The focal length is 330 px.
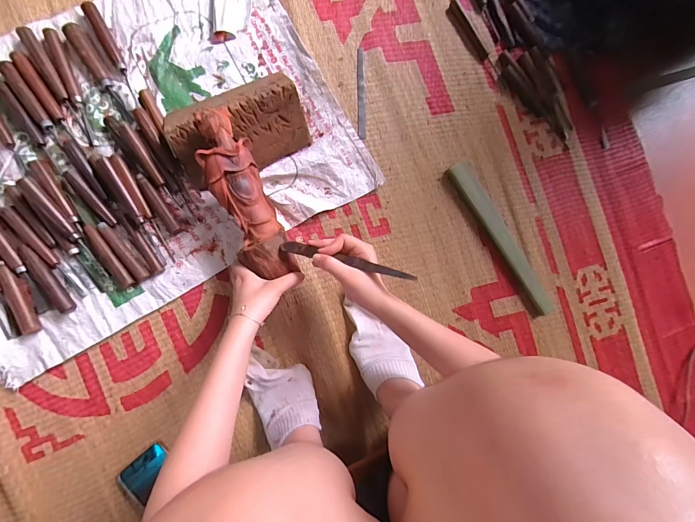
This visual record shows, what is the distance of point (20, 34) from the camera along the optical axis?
0.499 metres

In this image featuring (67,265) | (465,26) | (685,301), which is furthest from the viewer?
(685,301)

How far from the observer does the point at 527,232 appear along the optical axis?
0.634 meters

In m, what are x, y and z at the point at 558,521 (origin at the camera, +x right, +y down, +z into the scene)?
(0.071, 0.087, 0.111)

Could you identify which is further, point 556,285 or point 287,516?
point 556,285

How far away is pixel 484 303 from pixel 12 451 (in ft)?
2.613

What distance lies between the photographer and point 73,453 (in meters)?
0.522

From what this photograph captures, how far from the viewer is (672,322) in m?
0.697

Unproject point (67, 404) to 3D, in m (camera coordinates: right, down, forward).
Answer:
(-0.436, 0.223, 0.519)

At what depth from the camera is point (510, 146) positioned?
0.643m

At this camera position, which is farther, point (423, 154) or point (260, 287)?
point (423, 154)

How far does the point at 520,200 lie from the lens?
0.631m

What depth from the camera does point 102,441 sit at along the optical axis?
524mm

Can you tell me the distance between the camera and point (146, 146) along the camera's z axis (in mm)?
526

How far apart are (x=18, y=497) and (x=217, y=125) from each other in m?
0.625

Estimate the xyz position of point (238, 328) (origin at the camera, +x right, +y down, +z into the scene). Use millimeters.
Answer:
(-136, 84, 416)

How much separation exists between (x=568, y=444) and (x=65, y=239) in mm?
651

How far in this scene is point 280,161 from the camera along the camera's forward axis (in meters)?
0.569

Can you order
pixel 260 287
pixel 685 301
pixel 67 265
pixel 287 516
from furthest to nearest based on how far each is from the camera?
pixel 685 301
pixel 67 265
pixel 260 287
pixel 287 516

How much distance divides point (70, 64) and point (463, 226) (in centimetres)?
70.3

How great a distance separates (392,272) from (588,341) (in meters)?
0.493

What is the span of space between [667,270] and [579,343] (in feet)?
0.808

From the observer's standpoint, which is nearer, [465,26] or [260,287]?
[260,287]
